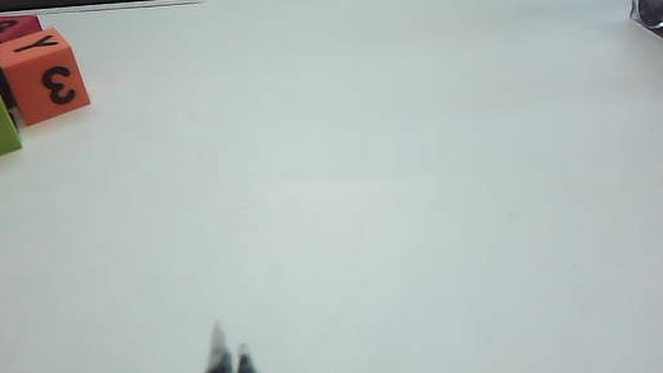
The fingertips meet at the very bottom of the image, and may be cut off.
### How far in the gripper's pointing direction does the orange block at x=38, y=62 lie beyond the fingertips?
roughly 32.5 centimeters

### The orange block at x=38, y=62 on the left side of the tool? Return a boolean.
true

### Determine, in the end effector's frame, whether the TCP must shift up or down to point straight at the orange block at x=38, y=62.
down

